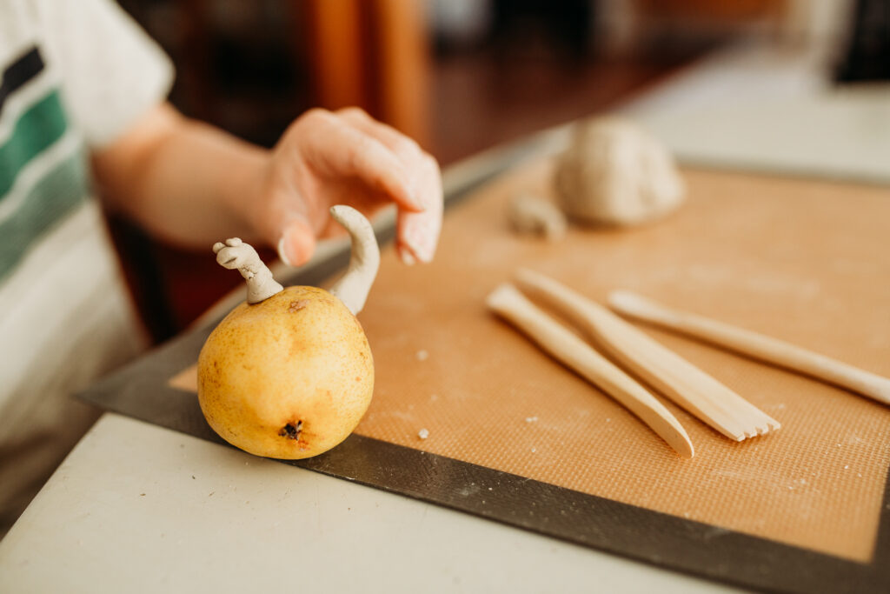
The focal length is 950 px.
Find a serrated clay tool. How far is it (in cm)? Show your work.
Position in the image: (654, 362)
Endpoints: (518, 270), (764, 433)
Size in pixels = sqrt((764 - 518)^2 + (433 - 270)^2) = 295 px
Actual size ≈ 11.3 cm
Depth = focal length * actual size / size in pixels = 950 * 11.3 / 295 = 36.4 cm
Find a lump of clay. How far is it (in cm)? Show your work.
Position in the image: (616, 175)
Endpoints: (557, 162), (683, 190)
Size in pixels = sqrt((683 - 557)^2 + (190 - 162)^2) = 129 px
Actual size ≈ 7.2 cm
Depth = focal length * actual size / size in pixels = 950 * 7.2 / 129 = 53.0 cm
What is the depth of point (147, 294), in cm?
56.6
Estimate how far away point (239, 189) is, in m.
0.439
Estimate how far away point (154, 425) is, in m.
0.356
